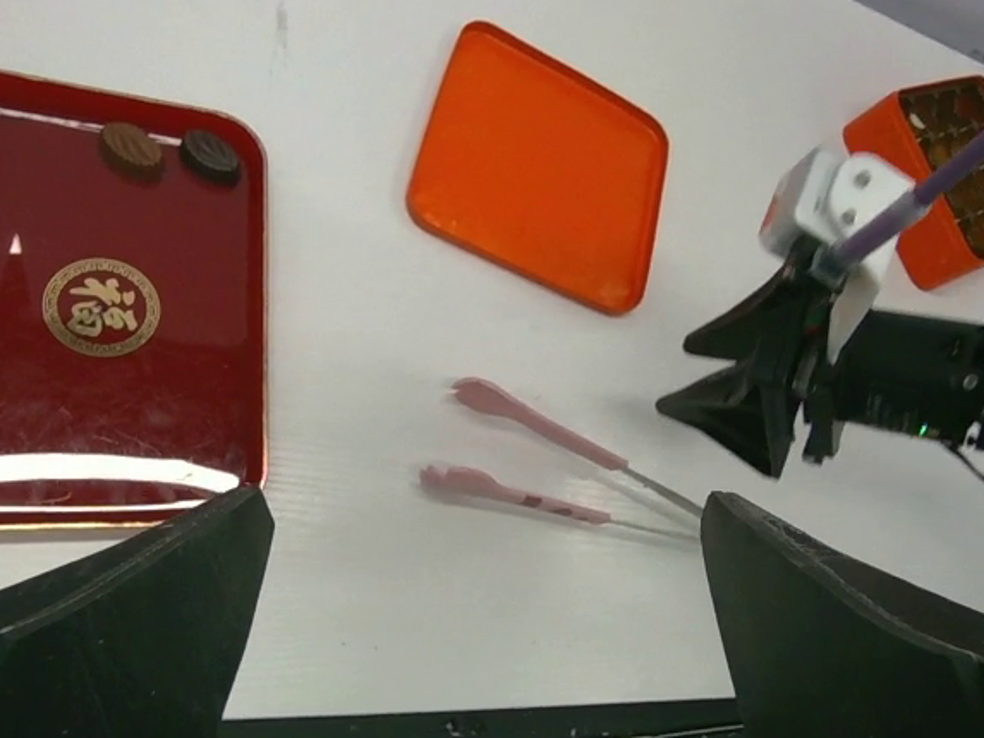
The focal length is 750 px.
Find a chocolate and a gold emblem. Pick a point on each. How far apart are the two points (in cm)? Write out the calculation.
Chocolate: at (205, 153), depth ≈ 42.3 cm
Gold emblem: at (98, 301), depth ≈ 39.2 cm
Difference across the image ≈ 9.9 cm
Depth difference = 42.3 - 39.2 = 3.1 cm
Straight-line distance = √(difference across the image² + depth difference²) = √(9.9² + 3.1²) = 10.4 cm
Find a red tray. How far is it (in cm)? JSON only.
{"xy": [69, 393], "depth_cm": 37.5}
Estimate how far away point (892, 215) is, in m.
0.28
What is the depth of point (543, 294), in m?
0.52
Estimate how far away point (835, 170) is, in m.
0.29
